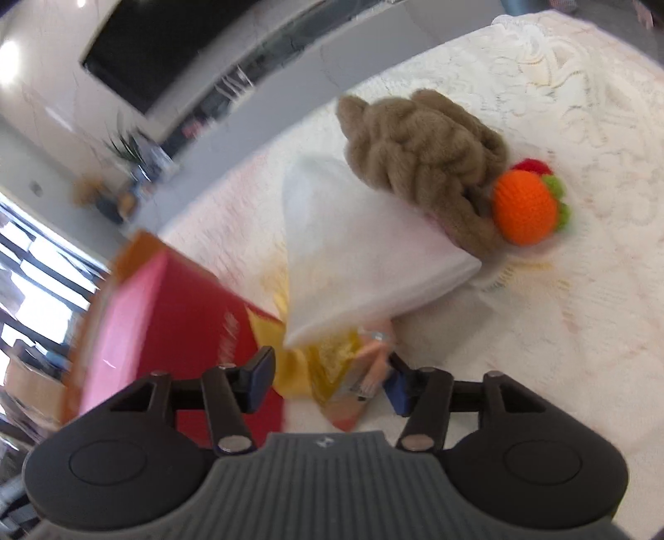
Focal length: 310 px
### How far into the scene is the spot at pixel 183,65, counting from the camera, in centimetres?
Approximately 131.3 centimetres

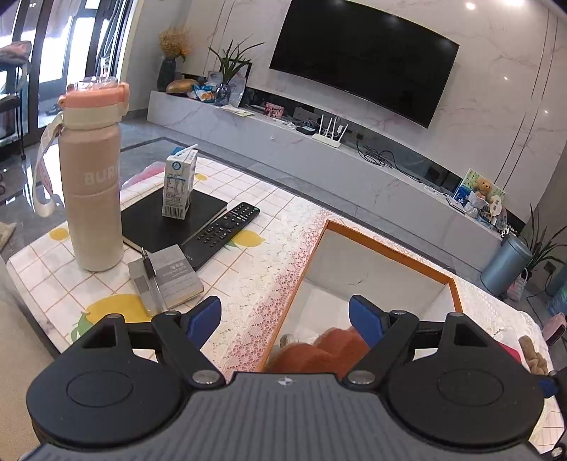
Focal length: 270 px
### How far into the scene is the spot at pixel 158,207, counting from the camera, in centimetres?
Approximately 44.1 centimetres

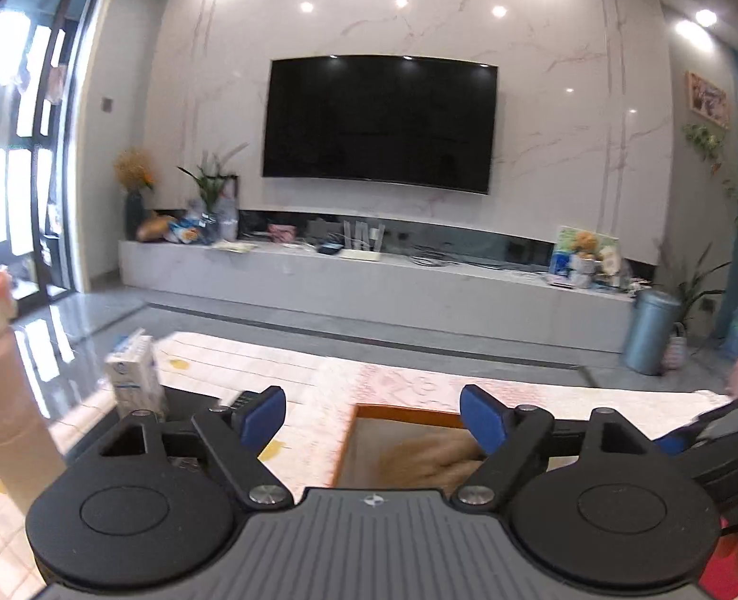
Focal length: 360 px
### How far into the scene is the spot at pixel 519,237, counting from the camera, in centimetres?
Approximately 177.4 centimetres

